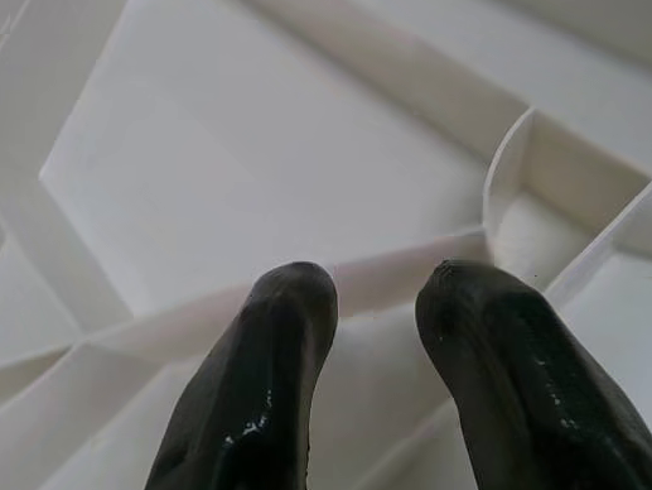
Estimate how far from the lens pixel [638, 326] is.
0.106 m
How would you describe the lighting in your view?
The light is soft and rather dim, with gentle shadows on the white surface and small bright glints on the dark fingers.
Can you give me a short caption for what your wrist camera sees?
Two dark, glossy fingertips in front of a white surface divided by raised ridges.
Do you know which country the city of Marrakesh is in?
Marrakesh is in Morocco.
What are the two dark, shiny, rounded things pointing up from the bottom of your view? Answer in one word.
Fingers
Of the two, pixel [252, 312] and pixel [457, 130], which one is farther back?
pixel [457, 130]
